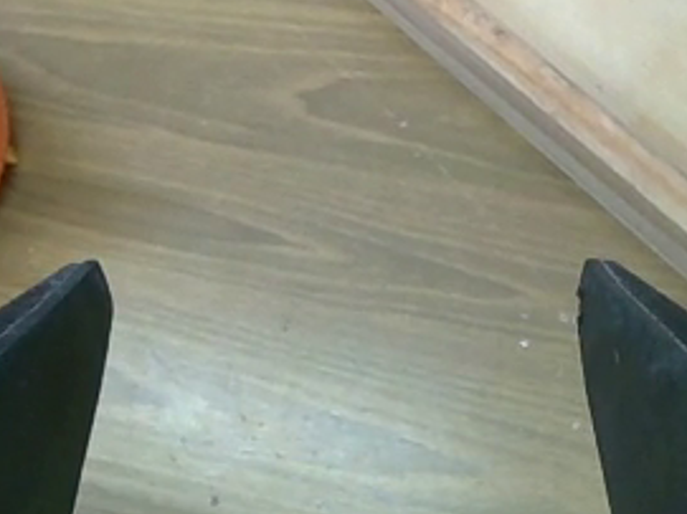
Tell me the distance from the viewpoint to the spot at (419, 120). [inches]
17.6
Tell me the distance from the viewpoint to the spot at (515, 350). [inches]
15.9
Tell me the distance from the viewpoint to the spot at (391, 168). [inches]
17.4
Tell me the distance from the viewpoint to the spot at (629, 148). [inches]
14.3
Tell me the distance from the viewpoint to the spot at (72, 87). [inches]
19.7
